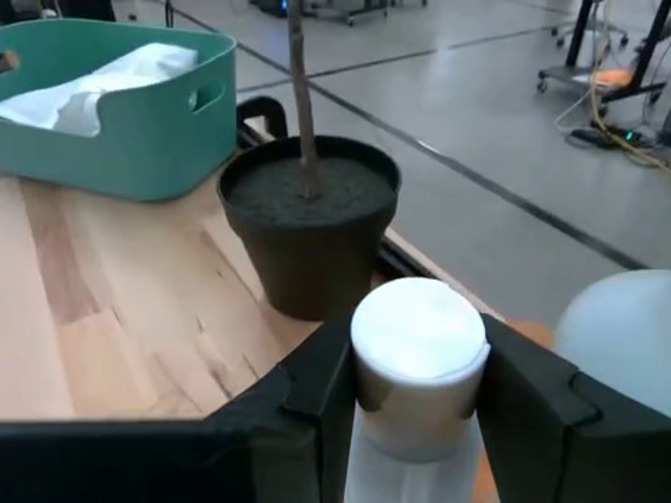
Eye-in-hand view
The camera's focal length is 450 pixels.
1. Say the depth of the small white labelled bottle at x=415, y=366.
about 8.0 centimetres
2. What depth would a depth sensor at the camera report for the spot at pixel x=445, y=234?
about 184.0 centimetres
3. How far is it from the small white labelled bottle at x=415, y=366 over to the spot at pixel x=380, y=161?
about 26.7 centimetres
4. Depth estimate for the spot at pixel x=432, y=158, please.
about 235.5 centimetres
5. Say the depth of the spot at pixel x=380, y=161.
about 33.2 centimetres
